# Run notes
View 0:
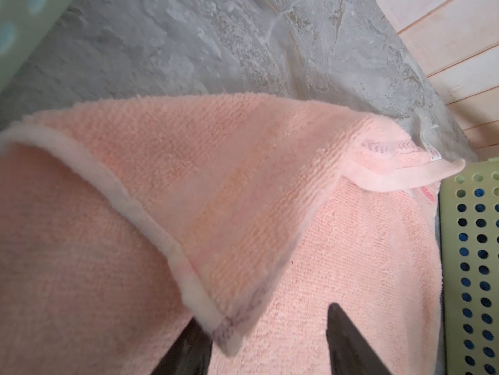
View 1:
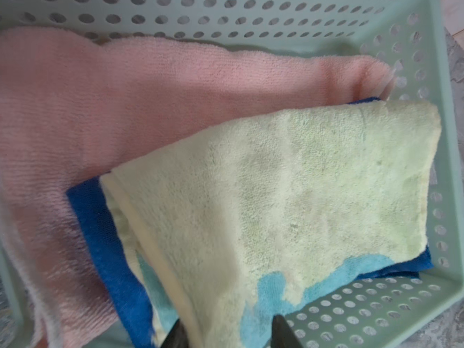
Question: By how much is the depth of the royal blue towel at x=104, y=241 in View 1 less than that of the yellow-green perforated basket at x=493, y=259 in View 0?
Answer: 99 mm

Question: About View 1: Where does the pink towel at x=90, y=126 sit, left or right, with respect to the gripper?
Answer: left

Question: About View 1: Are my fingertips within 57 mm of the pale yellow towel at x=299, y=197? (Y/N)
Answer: N

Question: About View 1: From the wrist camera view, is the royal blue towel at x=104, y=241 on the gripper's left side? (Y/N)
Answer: Y

